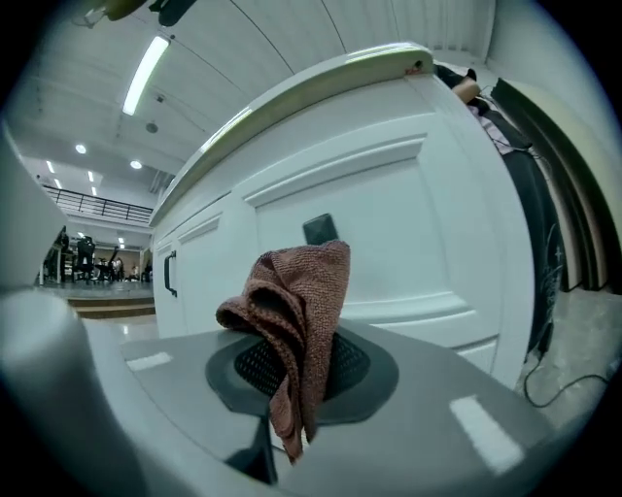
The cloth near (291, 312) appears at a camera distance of 7.4 centimeters.
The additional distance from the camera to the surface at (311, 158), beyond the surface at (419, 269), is 4.5 centimeters.
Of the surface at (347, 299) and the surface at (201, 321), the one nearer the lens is the surface at (347, 299).
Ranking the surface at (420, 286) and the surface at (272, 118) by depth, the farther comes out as the surface at (272, 118).
